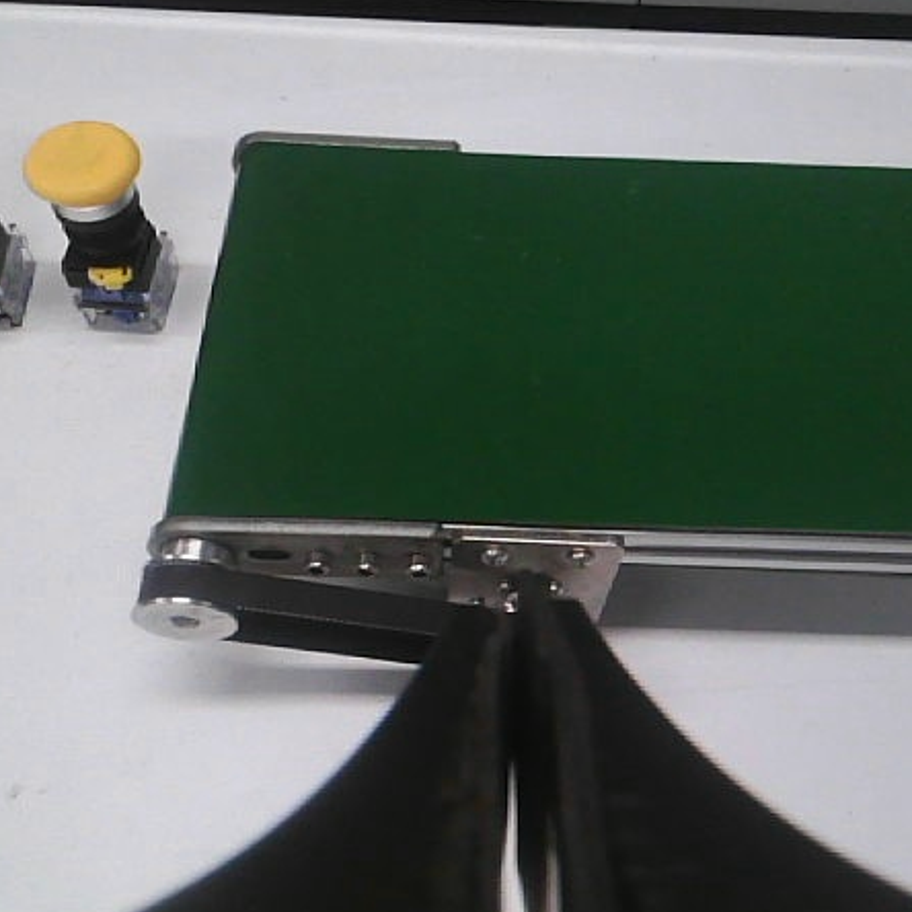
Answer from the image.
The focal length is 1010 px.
The in-plane displacement between the gripper axis and the yellow button at (85, 163) amounts to 13.9 centimeters left and 3.9 centimeters up.
The camera is separated from the yellow button at (85, 163) by 34.4 centimeters.
